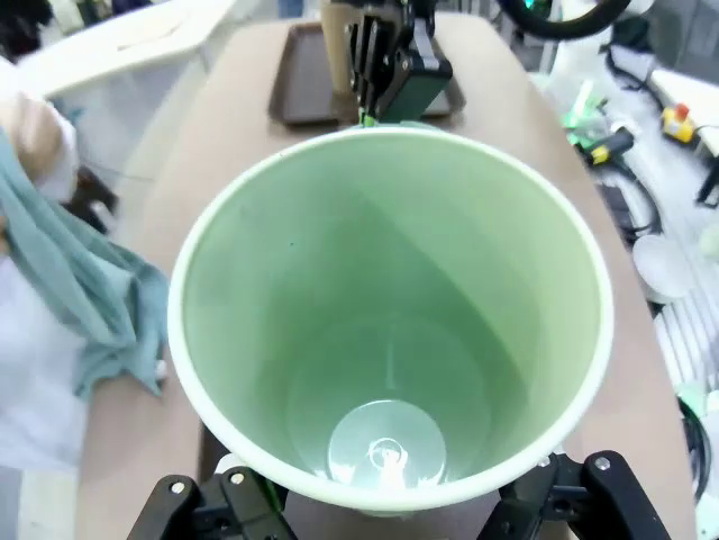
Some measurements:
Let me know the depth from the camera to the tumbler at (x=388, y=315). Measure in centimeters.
16.6 centimeters
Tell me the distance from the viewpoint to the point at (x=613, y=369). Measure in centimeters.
33.6 centimeters
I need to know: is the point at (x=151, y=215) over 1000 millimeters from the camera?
no
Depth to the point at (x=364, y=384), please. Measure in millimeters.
183 millimeters
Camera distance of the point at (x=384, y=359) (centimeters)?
17.7 centimeters
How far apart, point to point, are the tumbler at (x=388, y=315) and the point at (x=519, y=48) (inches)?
126.2 inches
